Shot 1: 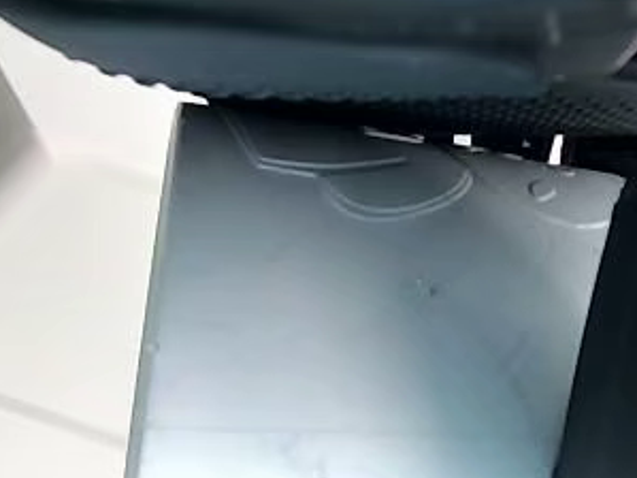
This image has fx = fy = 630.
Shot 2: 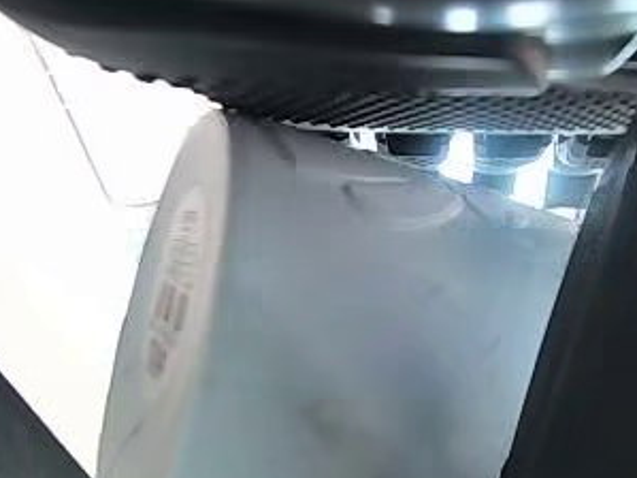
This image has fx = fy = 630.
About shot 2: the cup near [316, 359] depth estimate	0.078 metres.
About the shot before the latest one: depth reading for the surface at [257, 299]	0.079 metres.
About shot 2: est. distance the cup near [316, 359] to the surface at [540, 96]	0.040 metres.
